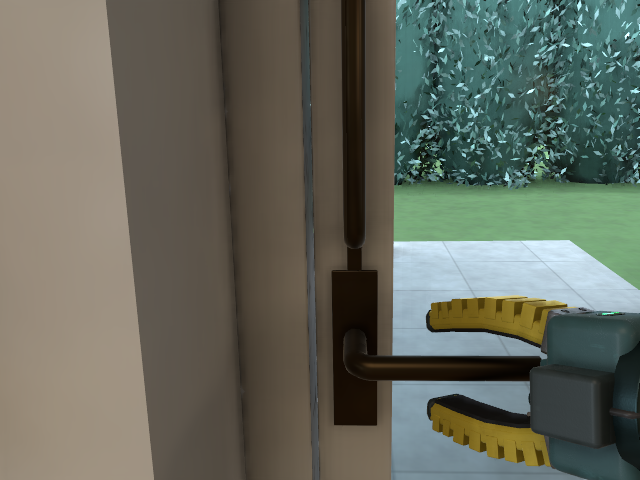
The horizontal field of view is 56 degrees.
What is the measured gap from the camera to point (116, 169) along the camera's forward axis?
213mm

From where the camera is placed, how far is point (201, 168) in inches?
12.81

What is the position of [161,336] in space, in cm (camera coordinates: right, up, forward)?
(-6.7, -4.1, 25.5)

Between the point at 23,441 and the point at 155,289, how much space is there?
0.261 feet

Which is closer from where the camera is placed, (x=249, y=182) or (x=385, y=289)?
(x=249, y=182)

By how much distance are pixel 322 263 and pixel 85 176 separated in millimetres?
227

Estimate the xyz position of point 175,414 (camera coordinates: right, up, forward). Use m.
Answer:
(-0.065, -0.079, 0.274)

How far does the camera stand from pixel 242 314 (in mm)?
418

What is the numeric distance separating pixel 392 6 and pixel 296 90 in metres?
0.079

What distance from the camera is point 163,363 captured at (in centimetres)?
25.7

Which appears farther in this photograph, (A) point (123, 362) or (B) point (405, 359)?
(B) point (405, 359)

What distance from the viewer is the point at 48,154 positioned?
0.213 meters

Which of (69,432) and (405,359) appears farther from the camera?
(405,359)

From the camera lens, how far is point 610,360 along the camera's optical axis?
284 mm

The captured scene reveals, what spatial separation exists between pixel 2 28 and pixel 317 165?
228 mm

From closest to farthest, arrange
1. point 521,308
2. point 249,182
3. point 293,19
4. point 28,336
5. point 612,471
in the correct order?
point 28,336, point 612,471, point 521,308, point 293,19, point 249,182

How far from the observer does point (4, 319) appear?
230 millimetres

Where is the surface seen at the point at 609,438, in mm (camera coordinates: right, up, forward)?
(130, -89, 272)

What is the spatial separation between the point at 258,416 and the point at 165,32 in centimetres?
27.9

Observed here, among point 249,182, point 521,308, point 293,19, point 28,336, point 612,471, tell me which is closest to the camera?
point 28,336

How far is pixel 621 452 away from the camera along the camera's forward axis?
276mm

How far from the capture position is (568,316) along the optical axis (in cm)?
30.7

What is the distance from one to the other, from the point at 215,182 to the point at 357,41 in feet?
0.377
